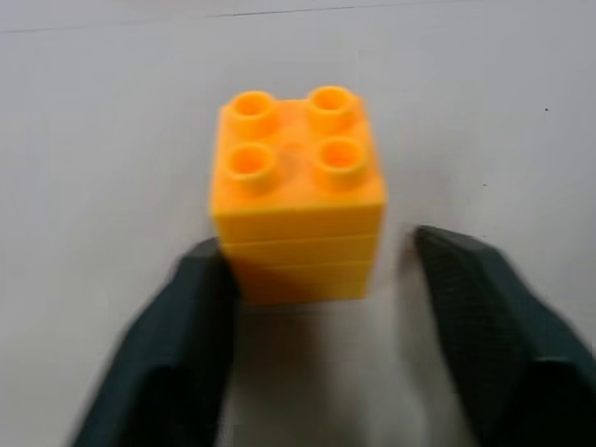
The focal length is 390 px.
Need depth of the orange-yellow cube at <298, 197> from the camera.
71 mm
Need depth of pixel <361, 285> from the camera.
91 mm
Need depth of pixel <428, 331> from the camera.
90 mm
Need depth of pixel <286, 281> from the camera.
86 mm
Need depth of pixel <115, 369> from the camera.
61 mm
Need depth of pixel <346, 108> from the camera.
77 mm
